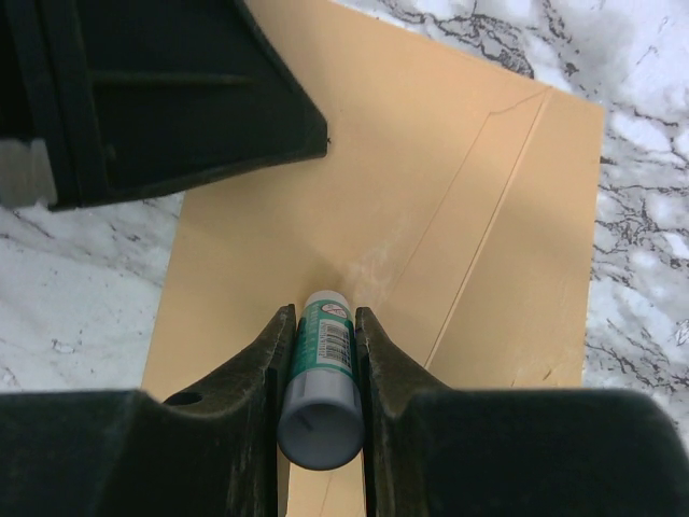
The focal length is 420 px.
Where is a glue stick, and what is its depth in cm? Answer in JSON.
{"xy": [321, 420], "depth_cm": 9.3}
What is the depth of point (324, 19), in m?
0.14
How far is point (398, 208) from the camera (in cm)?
15.3
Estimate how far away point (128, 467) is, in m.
0.04
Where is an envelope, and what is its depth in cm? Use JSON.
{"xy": [446, 210], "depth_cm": 15.4}
